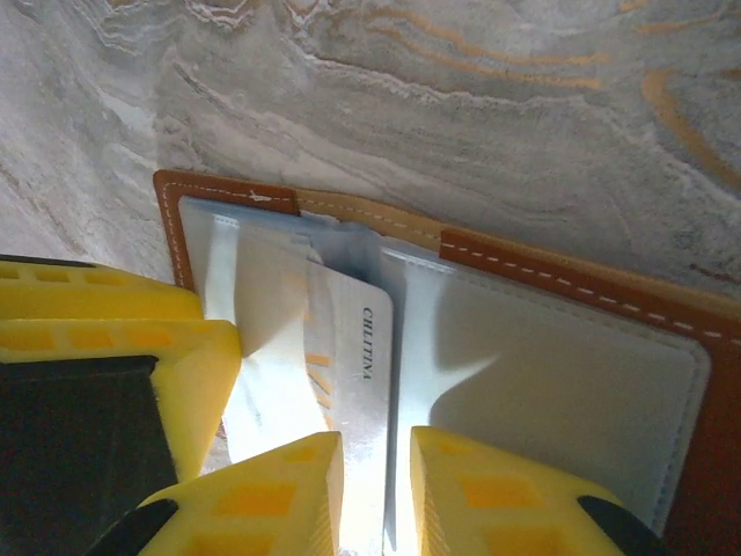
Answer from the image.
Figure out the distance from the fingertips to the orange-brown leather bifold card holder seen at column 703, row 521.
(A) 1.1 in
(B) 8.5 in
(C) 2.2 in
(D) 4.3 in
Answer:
C
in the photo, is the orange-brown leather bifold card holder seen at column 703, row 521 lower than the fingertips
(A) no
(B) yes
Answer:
B
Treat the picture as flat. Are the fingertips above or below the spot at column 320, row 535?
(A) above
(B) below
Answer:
A
